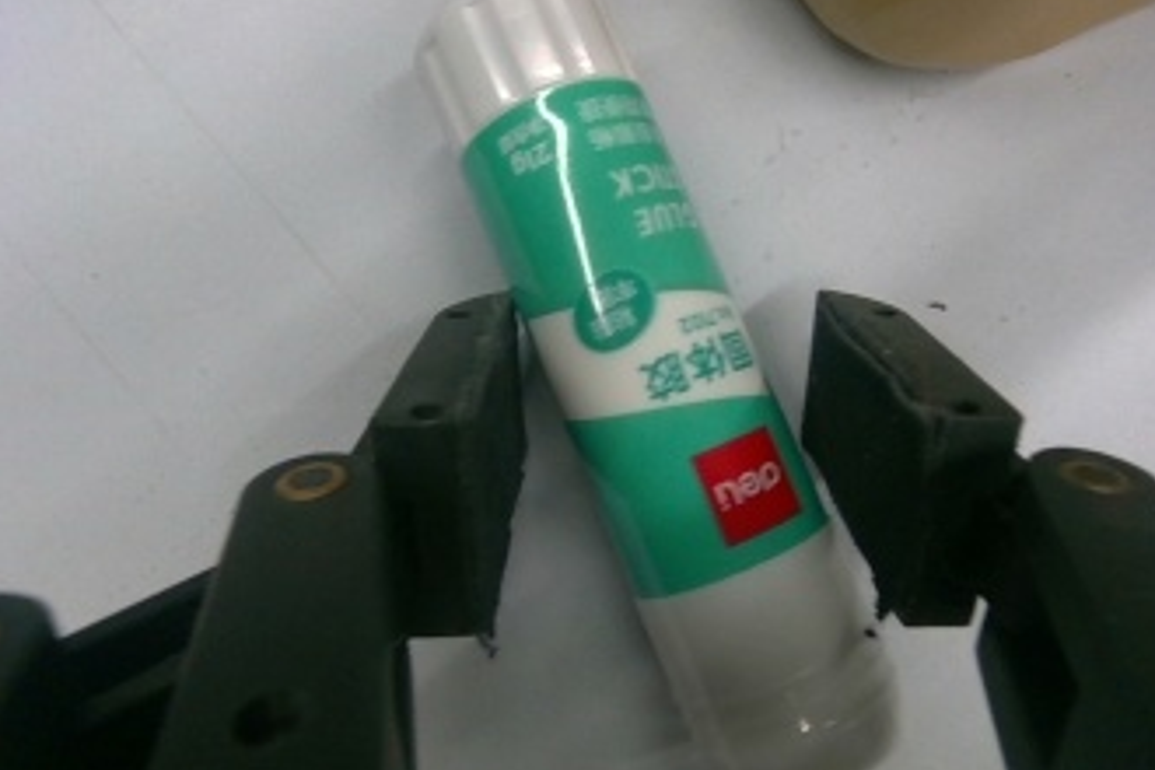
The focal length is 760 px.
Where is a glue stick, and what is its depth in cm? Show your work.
Position in the image: (771, 659)
Edge pixels: (568, 424), (751, 347)
Size in the image = √((751 − 568)² + (424 − 347)²) = 199 px
Physical size ≈ 2.3 cm
Distance from the camera = focal length × physical size / size in the image = 760 × 2.3 / 199 = 8.8 cm
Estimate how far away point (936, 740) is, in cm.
10.7
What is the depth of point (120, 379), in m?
0.105
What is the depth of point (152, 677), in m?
0.063
